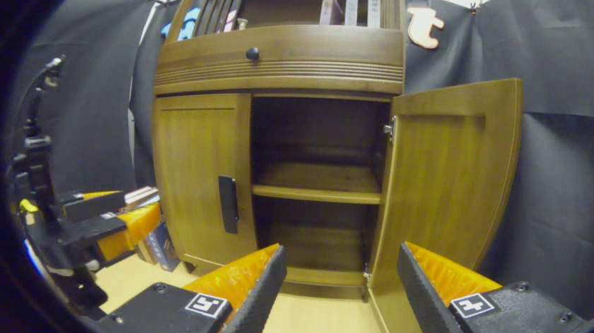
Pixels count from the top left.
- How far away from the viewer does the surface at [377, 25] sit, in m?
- About 0.362 m
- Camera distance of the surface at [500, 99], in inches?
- About 3.3 in
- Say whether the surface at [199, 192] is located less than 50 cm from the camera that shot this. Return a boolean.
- True
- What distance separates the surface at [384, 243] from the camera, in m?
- About 0.291 m
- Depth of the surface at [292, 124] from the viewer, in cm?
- About 55.8 cm
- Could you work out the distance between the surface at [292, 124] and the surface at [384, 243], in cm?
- About 38.7 cm
